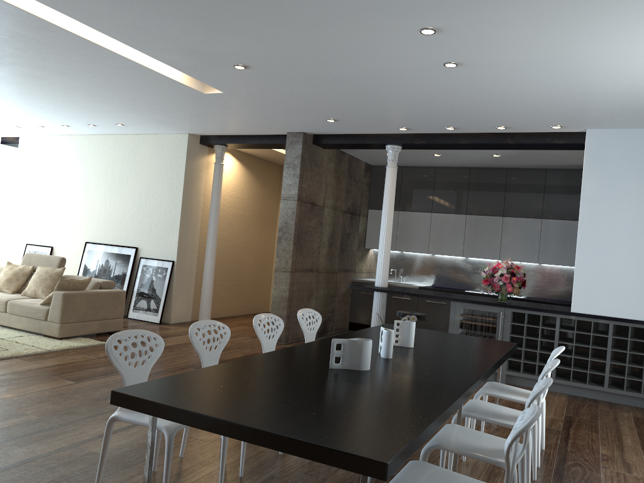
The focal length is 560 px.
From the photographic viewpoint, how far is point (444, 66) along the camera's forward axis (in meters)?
4.63

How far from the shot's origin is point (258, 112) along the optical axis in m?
6.93

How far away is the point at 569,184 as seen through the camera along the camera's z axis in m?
8.77

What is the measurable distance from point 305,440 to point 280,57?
370 centimetres

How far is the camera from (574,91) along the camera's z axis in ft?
16.4

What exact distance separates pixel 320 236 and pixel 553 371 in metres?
3.80

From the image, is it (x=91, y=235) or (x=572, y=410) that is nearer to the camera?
(x=572, y=410)

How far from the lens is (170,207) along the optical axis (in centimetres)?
881

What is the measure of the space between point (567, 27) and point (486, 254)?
19.4 feet

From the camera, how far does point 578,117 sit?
19.1ft

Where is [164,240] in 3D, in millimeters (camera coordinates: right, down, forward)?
(-2495, -15, 8834)

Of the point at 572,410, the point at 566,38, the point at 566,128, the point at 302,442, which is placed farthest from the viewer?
the point at 566,128

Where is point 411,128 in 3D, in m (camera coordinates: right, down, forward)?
(1.13, -1.42, 7.02)

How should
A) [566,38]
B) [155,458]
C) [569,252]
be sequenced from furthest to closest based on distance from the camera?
[569,252] → [566,38] → [155,458]

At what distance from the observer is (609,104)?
17.3 ft

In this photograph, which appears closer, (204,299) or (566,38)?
(566,38)

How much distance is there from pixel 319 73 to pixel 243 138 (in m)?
3.68

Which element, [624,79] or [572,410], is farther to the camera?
[572,410]

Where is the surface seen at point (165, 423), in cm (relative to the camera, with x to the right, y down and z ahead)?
(-77, 90, 276)

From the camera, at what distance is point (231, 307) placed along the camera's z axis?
10.1 metres

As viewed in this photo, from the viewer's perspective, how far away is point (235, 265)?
10.2 metres

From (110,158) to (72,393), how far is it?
18.7 feet

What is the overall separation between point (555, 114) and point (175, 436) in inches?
187
